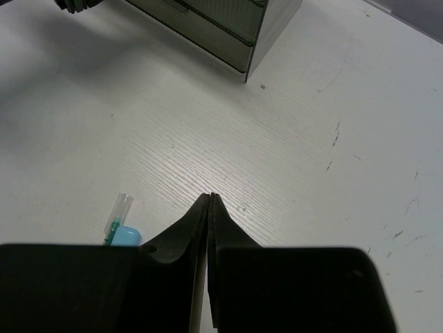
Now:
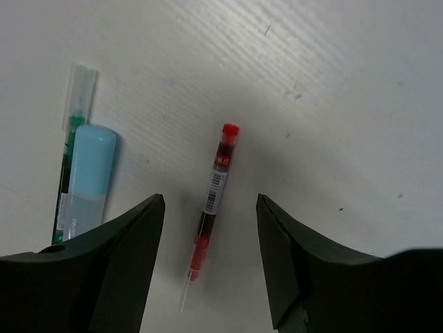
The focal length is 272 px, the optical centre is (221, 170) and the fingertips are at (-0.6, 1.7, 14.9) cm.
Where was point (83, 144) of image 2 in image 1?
[121, 236]
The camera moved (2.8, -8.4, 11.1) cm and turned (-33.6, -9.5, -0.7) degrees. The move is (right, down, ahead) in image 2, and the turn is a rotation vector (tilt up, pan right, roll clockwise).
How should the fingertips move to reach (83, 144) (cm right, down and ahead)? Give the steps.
In image 1: (121, 236)
Lens distortion: small
Corrected for the turn = (121, 236) rotated by (33.6, 9.5, 0.7) degrees = (169, 71)
Shift in x = 169 - 83 = 86 px
Pixels from centre = 169 - 221 = -52 px
Depth = (focal length * move right - pixels from centre * move ahead) / shift = (272 * 2.8 - (-52) * 11.1) / 86 = (761.6 - (-577.2)) / 86 = 1338.8 / 86 = 15.6 cm
Right of the camera = (x - centre x) * depth / focal length = (83 - 221) * 15.6 / 272 = -7.9 cm
Down from the camera = (y - centre y) * depth / focal length = (144 - 170) * 15.6 / 272 = -1.5 cm
Offset = (right, down, depth) - fingertips = (-7.9, -1.5, 15.6) - (-0.6, 1.7, 14.9) = (-7.3, -3.2, 0.7) cm
Between the fingers? no
